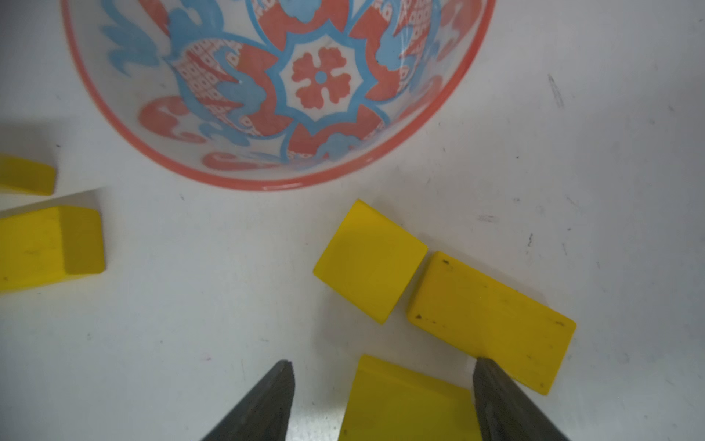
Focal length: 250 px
(1) What is the distance between the camera and the spot at pixel <237, 423>?
Solution: 6.3 centimetres.
(2) What is the distance between the camera and the spot at pixel <499, 47>?
Solution: 12.2 centimetres.
(3) What is the distance between the camera and the spot at pixel <569, 271>?
Solution: 10.9 centimetres.
